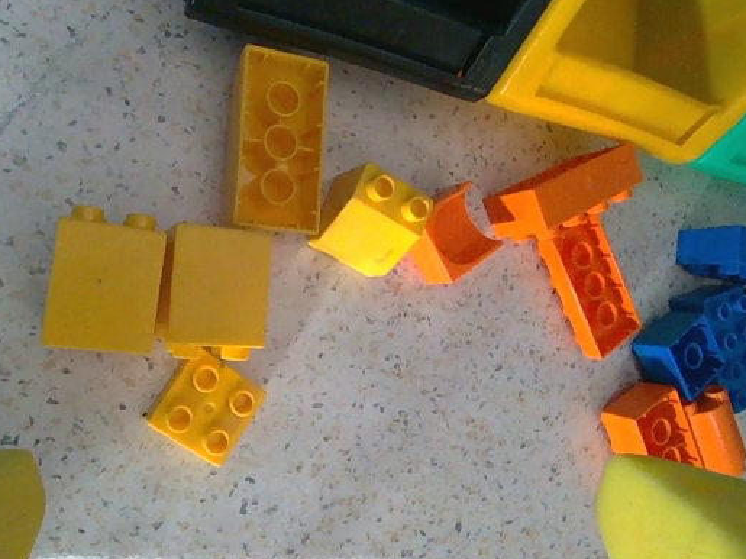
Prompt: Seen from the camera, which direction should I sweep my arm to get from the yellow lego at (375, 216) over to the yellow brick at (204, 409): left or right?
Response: Left.

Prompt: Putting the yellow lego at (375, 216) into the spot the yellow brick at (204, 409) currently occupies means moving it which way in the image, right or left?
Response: Left.

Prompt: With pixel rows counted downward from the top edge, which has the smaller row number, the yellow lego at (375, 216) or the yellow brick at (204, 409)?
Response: The yellow lego.

